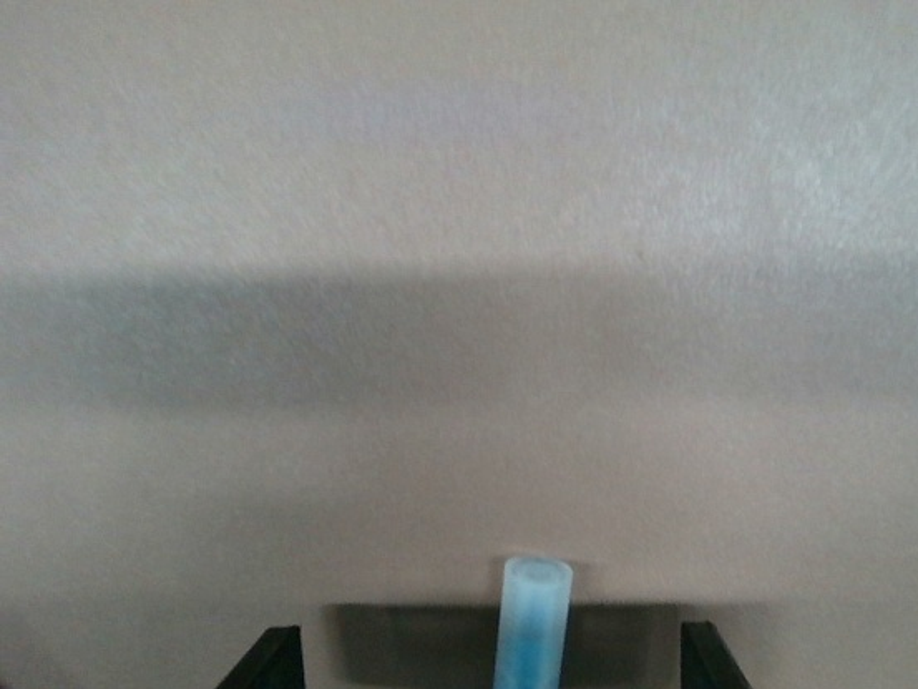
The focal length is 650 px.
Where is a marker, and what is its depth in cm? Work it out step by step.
Pixel: (532, 666)
Opposite edges: (494, 675), (559, 681)
Span in the image = √((559 − 494)² + (681 − 675)²) = 65 px
Actual span ≈ 1.5 cm
Distance = focal length × actual span / span in the image = 650 × 1.5 / 65 = 15.0 cm
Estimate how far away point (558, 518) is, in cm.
14.7
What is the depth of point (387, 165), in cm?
13.3
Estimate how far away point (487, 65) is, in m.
0.128
